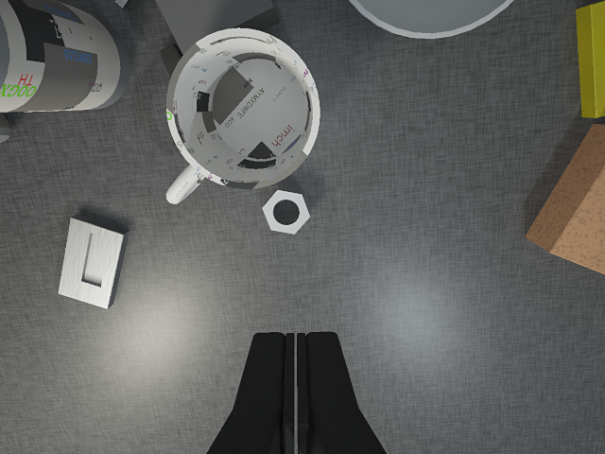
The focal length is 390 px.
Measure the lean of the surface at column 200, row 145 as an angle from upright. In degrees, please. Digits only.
3
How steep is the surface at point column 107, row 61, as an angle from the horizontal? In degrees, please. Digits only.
90
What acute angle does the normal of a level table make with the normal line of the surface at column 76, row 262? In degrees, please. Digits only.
0
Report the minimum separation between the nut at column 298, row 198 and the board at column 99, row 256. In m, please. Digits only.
0.12
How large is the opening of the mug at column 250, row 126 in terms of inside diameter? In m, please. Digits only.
0.08
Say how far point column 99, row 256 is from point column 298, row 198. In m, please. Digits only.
0.17
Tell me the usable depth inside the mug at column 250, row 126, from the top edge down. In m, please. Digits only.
0.07
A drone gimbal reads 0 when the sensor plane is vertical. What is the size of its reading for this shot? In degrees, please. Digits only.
72
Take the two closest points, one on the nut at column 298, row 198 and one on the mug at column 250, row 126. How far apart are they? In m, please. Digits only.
0.02
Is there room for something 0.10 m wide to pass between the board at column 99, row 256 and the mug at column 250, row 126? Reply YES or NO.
NO
